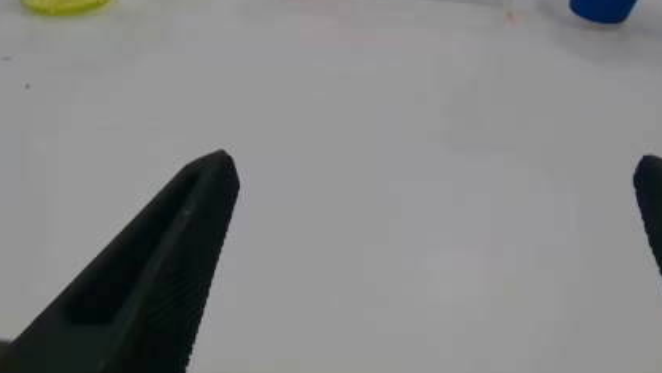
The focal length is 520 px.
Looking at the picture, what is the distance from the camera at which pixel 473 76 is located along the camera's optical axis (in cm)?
41.2

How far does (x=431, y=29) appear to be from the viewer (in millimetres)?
469

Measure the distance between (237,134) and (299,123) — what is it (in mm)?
42

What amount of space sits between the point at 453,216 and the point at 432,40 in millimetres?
214

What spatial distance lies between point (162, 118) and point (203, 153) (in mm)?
50

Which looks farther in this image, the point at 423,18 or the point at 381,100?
the point at 423,18

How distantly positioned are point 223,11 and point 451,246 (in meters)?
0.32

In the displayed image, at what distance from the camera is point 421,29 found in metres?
0.47

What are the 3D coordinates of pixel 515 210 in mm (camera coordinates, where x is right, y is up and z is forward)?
(113, -15, 305)

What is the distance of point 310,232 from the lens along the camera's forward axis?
293 mm

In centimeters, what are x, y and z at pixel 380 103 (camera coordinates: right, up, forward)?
(3.8, 6.1, 38.2)

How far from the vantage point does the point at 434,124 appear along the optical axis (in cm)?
36.5

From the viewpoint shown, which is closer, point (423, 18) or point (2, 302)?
point (2, 302)

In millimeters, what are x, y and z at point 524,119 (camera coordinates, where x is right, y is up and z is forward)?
(145, 50, 371)

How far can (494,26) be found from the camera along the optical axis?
18.77 inches

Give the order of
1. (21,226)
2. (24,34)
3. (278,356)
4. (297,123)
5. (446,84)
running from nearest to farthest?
1. (278,356)
2. (21,226)
3. (297,123)
4. (446,84)
5. (24,34)

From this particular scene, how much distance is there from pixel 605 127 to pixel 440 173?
145mm

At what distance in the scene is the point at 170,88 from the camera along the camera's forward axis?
0.39 metres

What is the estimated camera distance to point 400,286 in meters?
0.27

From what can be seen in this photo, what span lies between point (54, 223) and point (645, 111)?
412 mm

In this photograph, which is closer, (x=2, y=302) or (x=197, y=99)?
(x=2, y=302)

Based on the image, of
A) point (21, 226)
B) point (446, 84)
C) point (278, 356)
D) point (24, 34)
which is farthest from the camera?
point (24, 34)

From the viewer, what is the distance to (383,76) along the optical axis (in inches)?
16.12
